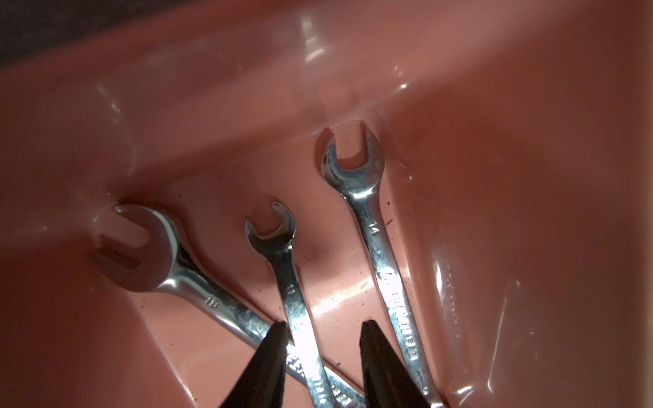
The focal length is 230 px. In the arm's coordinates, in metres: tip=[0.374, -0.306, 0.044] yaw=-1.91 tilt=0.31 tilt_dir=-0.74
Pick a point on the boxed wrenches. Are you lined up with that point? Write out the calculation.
Boxed wrenches: pixel (374, 226)
Where the gripper would land: (318, 296)
Gap right in the image ≈ 0.028 m
Gap up in the image ≈ 0.035 m
Image right, in the arm's axes = (cos(yaw), sin(yaw)) = (cos(-1.91), sin(-1.91)) = (-0.333, -0.943)
Image up, in the arm's axes = (-sin(yaw), cos(yaw)) = (0.943, -0.333)
Move = gap right × image right + gap up × image up = 0.028 × (-0.333, -0.943) + 0.035 × (0.943, -0.333) = (0.024, -0.038) m
Target = tip + move = (0.374, -0.306) + (0.024, -0.038) = (0.398, -0.344) m
Distance to move = √(0.024² + (-0.038)²) = 0.045 m
Lined up (within 0.02 m)? 0.045 ≥ 0.02, so no
